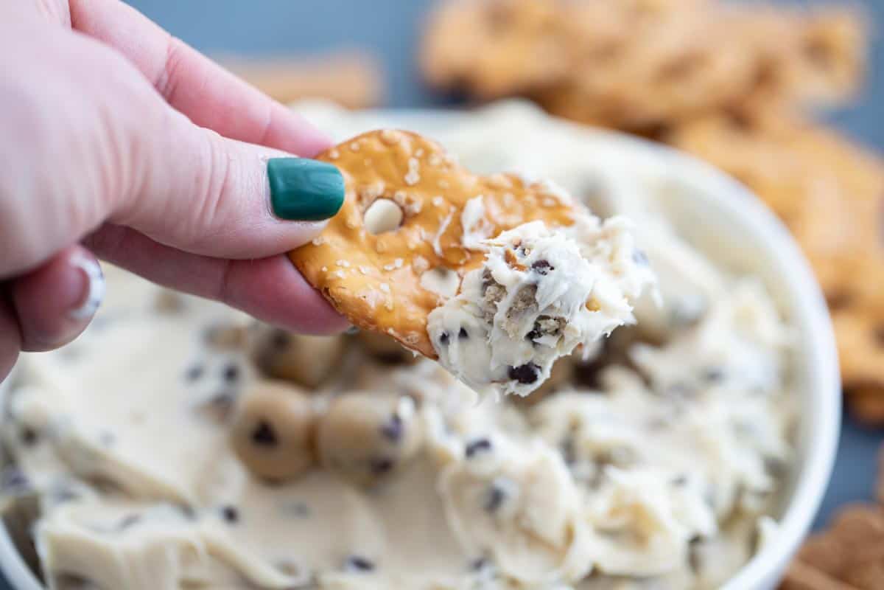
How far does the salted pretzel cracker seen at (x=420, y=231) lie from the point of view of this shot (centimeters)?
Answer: Maybe 24.6 cm.
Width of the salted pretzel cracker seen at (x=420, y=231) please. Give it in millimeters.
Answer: 46 mm wide.
